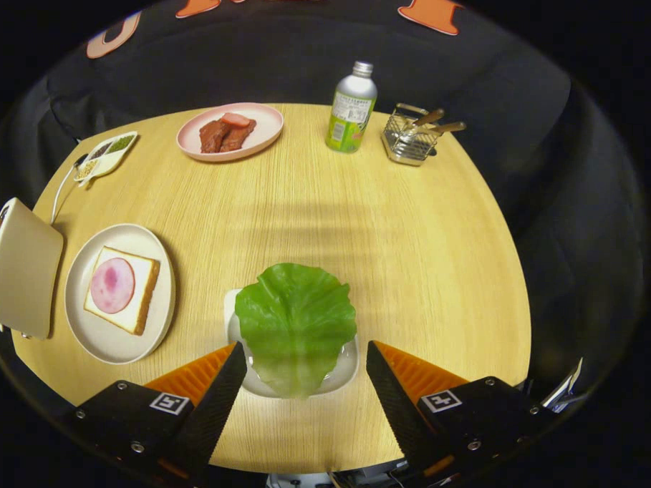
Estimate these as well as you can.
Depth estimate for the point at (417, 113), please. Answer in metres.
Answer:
approx. 0.530 metres
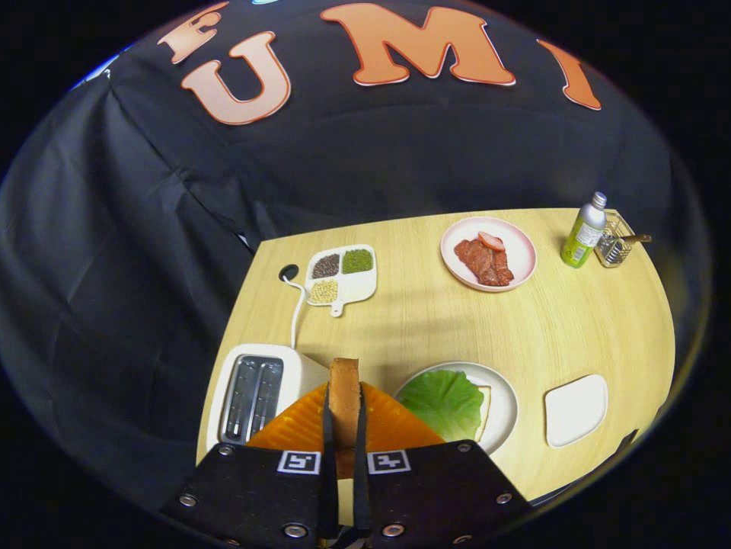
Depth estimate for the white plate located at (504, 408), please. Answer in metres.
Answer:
approx. 0.271 metres
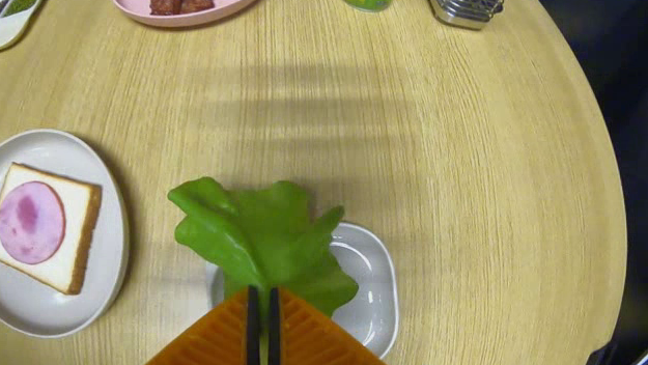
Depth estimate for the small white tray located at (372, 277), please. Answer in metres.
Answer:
approx. 0.253 metres
